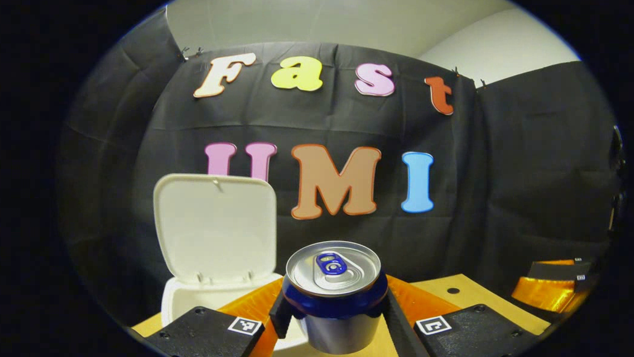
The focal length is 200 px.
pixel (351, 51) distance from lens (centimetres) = 74.3
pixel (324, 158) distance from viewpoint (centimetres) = 68.2
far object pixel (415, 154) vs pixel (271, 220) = pixel (415, 154)
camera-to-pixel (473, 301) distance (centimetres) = 35.0
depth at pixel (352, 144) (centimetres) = 69.7
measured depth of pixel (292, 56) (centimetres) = 72.5
